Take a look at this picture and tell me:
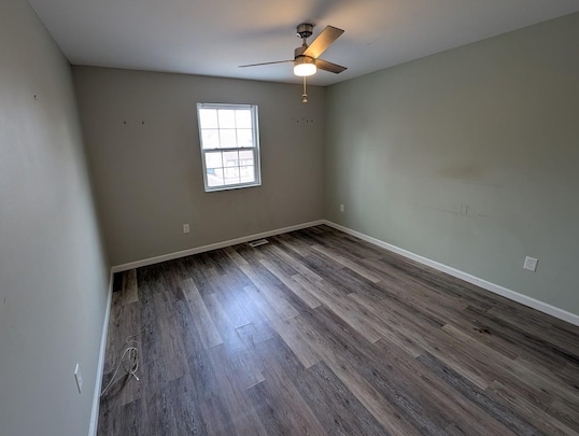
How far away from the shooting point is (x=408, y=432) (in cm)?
151

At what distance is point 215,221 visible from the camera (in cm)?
369

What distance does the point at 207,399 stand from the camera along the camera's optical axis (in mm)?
1645

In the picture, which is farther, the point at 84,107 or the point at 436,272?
the point at 436,272

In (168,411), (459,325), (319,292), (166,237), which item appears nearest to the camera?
(168,411)

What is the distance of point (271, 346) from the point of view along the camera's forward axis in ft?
6.74

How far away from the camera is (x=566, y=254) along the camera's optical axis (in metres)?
2.29

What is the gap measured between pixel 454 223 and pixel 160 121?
356cm

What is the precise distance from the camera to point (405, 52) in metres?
2.64

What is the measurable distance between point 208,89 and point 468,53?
2.84 meters

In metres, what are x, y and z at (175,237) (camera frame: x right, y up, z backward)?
(-1.54, -0.25, -3.42)

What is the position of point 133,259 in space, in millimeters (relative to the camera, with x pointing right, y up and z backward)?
(-1982, -520, -3198)

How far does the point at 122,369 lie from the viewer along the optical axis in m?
1.83

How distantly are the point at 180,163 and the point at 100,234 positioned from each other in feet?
3.96

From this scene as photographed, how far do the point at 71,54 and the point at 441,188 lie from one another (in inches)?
155

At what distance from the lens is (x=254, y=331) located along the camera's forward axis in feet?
7.23

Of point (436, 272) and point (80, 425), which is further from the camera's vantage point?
point (436, 272)

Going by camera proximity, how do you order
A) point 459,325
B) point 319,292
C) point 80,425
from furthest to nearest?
point 319,292 → point 459,325 → point 80,425

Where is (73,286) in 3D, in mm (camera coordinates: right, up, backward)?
(-1293, -406, -1494)

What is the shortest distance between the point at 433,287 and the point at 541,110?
5.92 ft

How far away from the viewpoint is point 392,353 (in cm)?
200

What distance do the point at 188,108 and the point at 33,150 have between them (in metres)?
2.22

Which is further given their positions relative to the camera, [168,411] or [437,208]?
[437,208]
